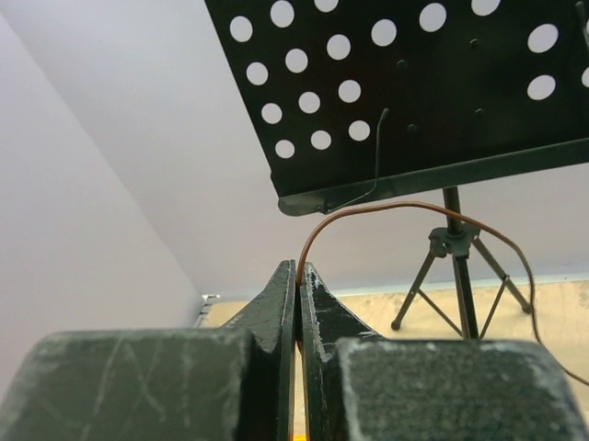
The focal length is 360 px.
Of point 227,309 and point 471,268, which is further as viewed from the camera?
point 227,309

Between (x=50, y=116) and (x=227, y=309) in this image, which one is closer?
(x=50, y=116)

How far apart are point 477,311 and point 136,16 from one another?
32.95 inches

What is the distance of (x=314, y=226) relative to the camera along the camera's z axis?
0.818m

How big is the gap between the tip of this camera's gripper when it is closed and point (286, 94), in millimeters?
274

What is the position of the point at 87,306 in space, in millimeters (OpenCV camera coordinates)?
(-443, 166, 742)

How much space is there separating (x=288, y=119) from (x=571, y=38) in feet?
0.859

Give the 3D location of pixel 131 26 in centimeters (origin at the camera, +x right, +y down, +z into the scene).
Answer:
(-29.6, -34.8, 62.1)

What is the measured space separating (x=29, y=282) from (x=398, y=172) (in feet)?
2.190

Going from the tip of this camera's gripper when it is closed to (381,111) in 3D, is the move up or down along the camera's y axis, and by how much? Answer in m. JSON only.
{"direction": "up", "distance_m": 0.135}

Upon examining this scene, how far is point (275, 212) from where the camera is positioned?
0.816 m

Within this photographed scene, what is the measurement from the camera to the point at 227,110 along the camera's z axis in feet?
2.241

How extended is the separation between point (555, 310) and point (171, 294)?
878mm

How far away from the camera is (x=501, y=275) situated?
58.6 centimetres

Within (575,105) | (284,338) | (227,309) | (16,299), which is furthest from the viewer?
(227,309)

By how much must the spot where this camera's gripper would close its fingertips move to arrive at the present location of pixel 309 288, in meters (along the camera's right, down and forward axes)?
(0.004, 0.001, -0.040)

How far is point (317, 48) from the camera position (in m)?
0.345

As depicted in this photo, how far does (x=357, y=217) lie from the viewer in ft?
2.543

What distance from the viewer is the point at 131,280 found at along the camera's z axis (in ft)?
2.794

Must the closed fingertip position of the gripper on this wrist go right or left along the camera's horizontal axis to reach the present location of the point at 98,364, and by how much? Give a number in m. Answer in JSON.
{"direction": "left", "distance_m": 0.017}

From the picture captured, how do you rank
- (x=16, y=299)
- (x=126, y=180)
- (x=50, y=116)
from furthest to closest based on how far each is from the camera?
1. (x=126, y=180)
2. (x=50, y=116)
3. (x=16, y=299)

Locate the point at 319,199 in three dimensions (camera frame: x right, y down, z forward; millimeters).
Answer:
(21, -31, 423)

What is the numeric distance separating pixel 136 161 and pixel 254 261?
14.42 inches

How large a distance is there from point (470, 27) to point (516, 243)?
544 millimetres

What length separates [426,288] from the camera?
818 mm

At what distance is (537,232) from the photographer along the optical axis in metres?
0.701

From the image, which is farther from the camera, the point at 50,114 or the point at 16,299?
the point at 50,114
